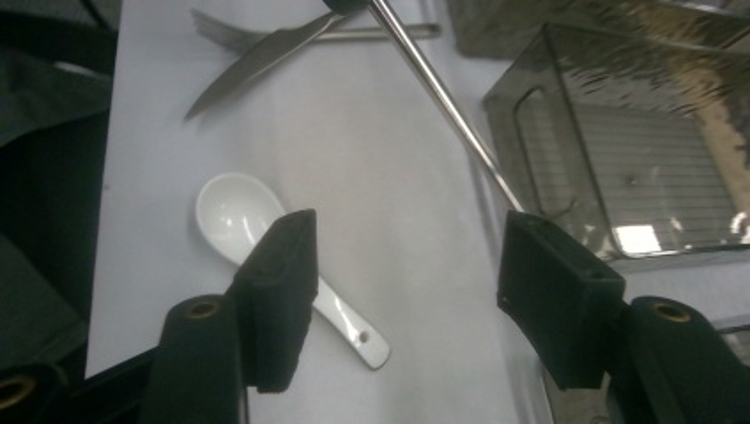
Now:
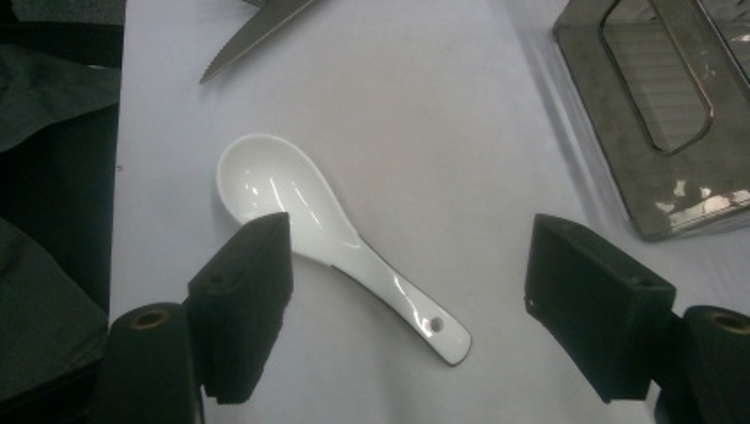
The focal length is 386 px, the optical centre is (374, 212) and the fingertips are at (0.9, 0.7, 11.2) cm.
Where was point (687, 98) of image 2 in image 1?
[563, 179]
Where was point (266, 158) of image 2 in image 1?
[240, 195]
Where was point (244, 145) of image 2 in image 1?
[223, 182]
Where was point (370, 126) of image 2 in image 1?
[330, 171]
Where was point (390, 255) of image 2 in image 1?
[333, 280]
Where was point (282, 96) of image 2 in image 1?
[256, 137]
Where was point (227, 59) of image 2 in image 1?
[215, 98]
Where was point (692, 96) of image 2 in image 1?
[565, 178]
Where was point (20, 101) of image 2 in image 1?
[2, 106]
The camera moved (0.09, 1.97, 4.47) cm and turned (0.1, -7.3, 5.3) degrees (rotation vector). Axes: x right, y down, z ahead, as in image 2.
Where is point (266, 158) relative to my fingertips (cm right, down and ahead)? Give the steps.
In image 1: (240, 195)
Lens distortion: small
Corrected for the turn = (240, 195) rotated by (-0.1, 7.3, -5.3) degrees = (292, 206)
Parallax in y = 206 − 158 = 48 px
Pixels from centre = 206 − 212 = -6 px
Depth = (focal length × move down − pixels from centre × move ahead) / parallax = (386 × 1.97 − (-6) × 4.47) / 48 = (760.42 − (-26.82)) / 48 = 787.24 / 48 = 16.4 cm
Right of the camera = (x − centre x) × depth / focal length = (266 − 374) × 16.4 / 386 = -4.6 cm
Down from the camera = (y − centre y) × depth / focal length = (158 − 212) × 16.4 / 386 = -2.3 cm
From the fingertips = (right, down, depth) − fingertips = (-4.6, -2.3, 16.4) − (0.9, 0.7, 11.2) = (-5.5, -3.0, 5.2) cm
If I closed now, would that point be between the fingertips? no
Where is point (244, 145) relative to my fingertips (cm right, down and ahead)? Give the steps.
In image 1: (223, 182)
Lens distortion: small
Corrected for the turn = (223, 182) rotated by (-0.1, 7.3, -5.3) degrees = (275, 195)
Parallax in y = 195 − 145 = 50 px
Pixels from centre = 195 − 212 = -17 px
Depth = (focal length × move down − pixels from centre × move ahead) / parallax = (386 × 1.97 − (-17) × 4.47) / 50 = (760.42 − (-75.99)) / 50 = 836.41 / 50 = 16.7 cm
Right of the camera = (x − centre x) × depth / focal length = (244 − 374) × 16.7 / 386 = -5.6 cm
Down from the camera = (y − centre y) × depth / focal length = (145 − 212) × 16.7 / 386 = -2.9 cm
From the fingertips = (right, down, depth) − fingertips = (-5.6, -2.9, 16.7) − (0.9, 0.7, 11.2) = (-6.5, -3.6, 5.5) cm
If I closed now, would that point be between the fingertips? no
